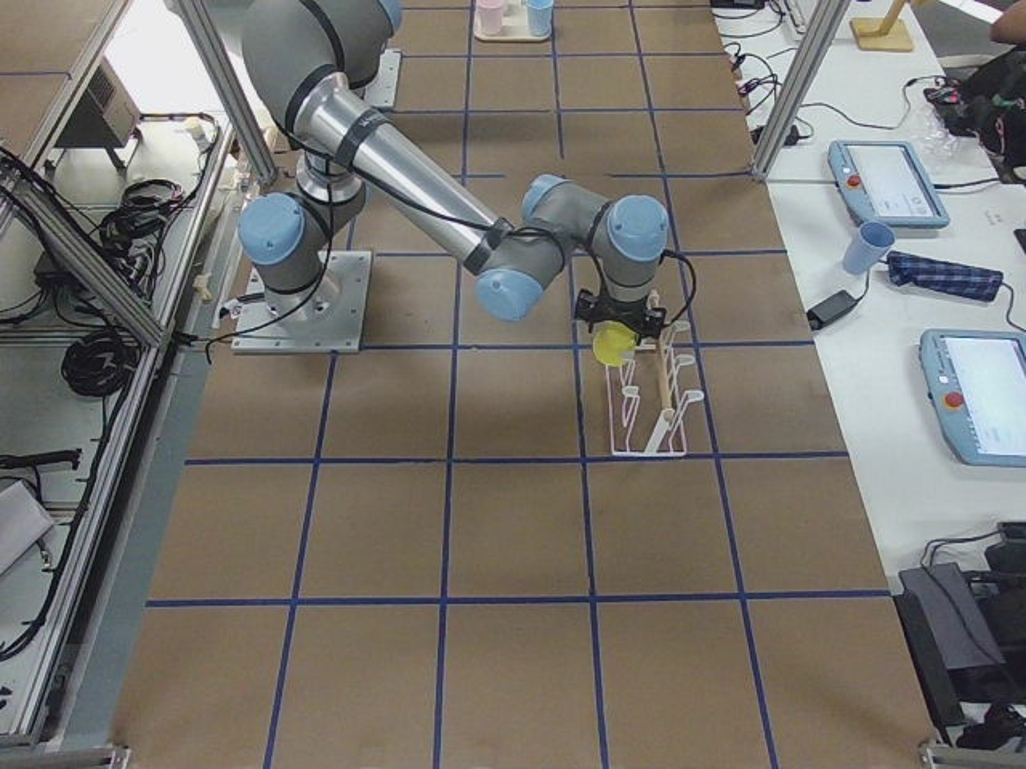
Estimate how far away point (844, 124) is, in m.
1.624
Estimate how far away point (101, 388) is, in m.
1.877
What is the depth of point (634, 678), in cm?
88.9
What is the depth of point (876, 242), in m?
1.308
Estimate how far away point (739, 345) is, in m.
1.179
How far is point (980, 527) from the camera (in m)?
1.073
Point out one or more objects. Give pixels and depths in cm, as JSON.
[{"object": "black power adapter", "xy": [837, 303], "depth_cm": 129.6}, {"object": "aluminium frame post", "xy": [821, 44], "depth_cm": 111.3}, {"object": "blue cup on desk", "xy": [869, 242], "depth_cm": 129.4}, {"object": "wooden stand on desk", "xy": [887, 34], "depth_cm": 179.4}]
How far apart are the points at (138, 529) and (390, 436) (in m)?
1.232
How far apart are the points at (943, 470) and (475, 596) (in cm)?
91.3
